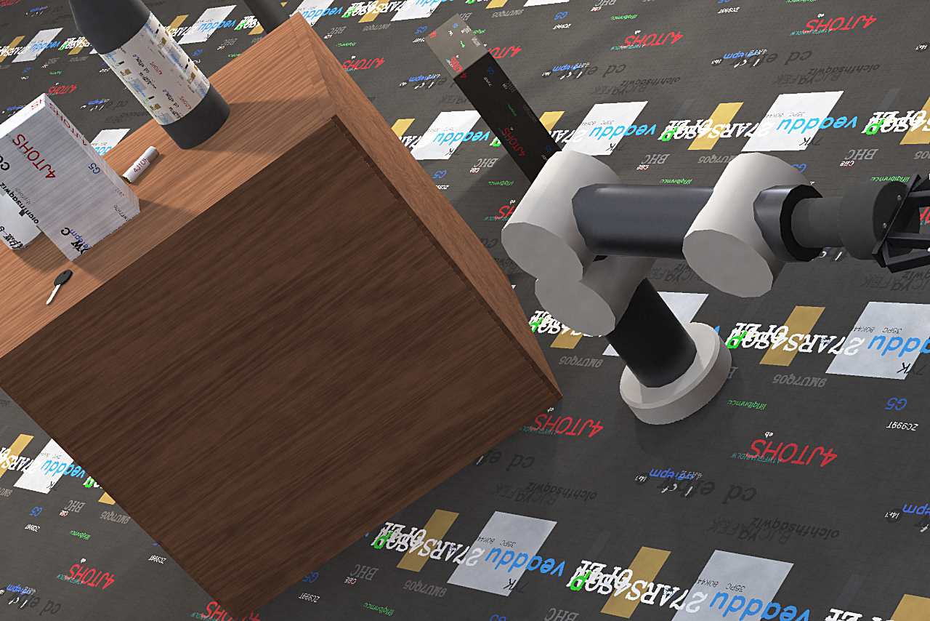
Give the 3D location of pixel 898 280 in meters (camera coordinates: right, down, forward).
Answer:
(0.471, -0.033, 2.245)

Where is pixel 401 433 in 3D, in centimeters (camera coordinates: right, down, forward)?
(-7.5, 14.4, 242.9)

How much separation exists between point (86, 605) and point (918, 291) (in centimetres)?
119.7

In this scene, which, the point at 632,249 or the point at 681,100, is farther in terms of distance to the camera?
the point at 681,100

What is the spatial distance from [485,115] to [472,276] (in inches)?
16.23

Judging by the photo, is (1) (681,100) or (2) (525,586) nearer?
(2) (525,586)

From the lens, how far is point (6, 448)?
3.224m

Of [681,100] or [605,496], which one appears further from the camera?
[681,100]

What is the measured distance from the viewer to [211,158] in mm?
2334

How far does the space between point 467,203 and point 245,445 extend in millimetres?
666

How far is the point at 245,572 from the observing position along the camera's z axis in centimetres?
248.0

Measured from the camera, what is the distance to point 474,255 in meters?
2.539

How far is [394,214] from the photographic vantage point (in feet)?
7.515

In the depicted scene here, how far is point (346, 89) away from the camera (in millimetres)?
2438

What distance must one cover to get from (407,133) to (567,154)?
103.2cm

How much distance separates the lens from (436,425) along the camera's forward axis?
2.434 metres

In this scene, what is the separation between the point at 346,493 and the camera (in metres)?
2.454
